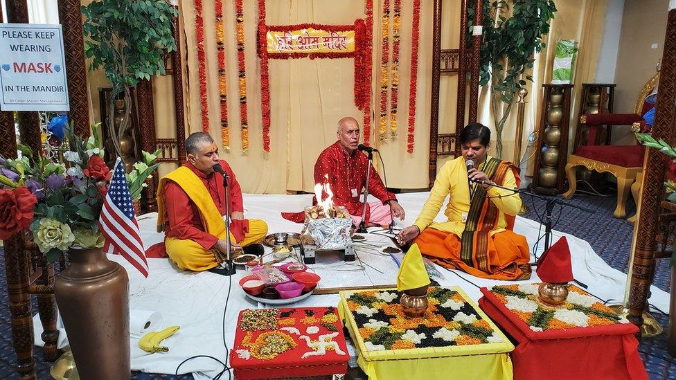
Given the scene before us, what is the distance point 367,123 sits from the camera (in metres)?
5.68

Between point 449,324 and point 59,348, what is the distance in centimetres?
185

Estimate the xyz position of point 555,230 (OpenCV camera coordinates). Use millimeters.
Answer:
(2041, 376, 4469)

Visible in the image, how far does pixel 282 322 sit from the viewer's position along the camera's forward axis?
198 cm

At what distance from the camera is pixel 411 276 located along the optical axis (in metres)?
1.92

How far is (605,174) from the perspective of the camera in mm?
6133

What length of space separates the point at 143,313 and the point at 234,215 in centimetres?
112

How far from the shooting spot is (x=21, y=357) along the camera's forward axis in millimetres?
2025

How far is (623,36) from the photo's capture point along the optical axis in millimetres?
6031

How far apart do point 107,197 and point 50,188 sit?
21 centimetres

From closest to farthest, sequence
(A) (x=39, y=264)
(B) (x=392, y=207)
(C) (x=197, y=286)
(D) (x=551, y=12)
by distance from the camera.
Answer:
(A) (x=39, y=264), (C) (x=197, y=286), (B) (x=392, y=207), (D) (x=551, y=12)

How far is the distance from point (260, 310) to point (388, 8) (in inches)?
171

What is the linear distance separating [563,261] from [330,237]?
5.38 ft

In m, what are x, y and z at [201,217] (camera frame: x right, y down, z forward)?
(-0.95, 0.19, 3.32)

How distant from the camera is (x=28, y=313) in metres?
2.03

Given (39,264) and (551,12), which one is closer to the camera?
(39,264)

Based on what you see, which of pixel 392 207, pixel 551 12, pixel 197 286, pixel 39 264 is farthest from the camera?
pixel 551 12

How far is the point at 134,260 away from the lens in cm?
172

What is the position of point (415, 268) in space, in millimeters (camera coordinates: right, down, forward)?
(314, 315, 1919)

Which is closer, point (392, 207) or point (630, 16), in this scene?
point (392, 207)

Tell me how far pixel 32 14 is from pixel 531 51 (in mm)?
5299

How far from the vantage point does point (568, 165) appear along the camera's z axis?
562 cm

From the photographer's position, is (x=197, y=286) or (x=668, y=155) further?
(x=197, y=286)
